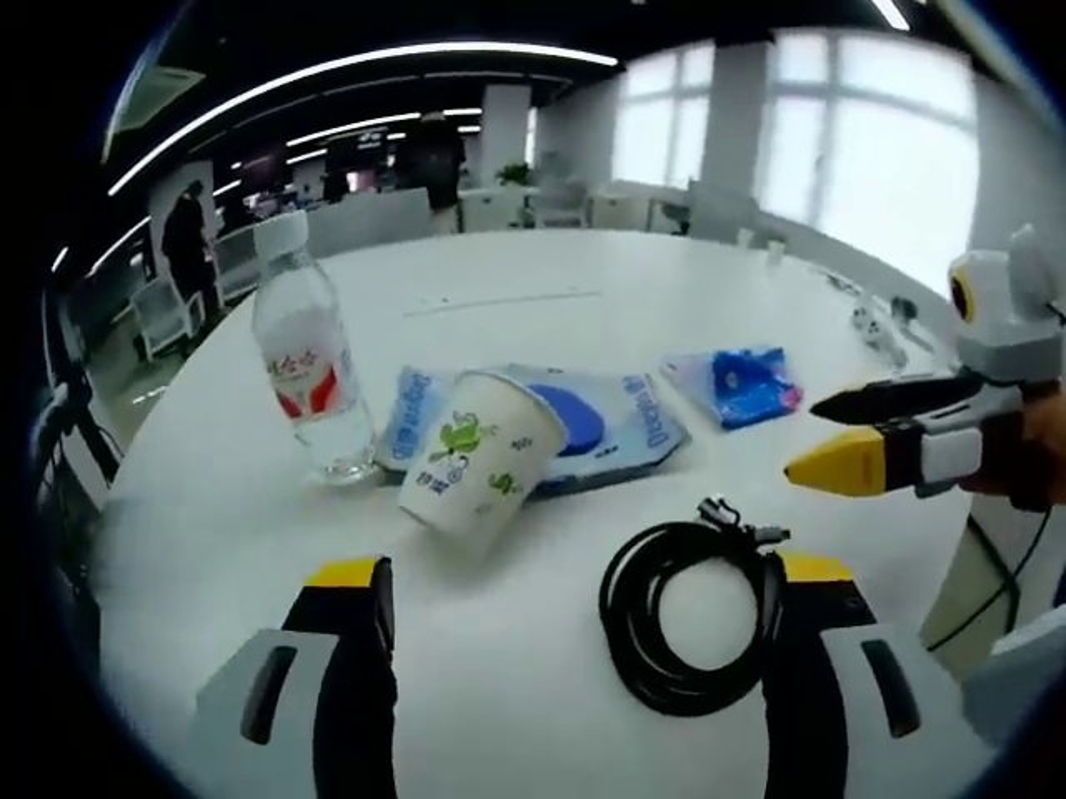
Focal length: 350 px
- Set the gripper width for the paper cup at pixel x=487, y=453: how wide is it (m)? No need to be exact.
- 0.06 meters, roughly.
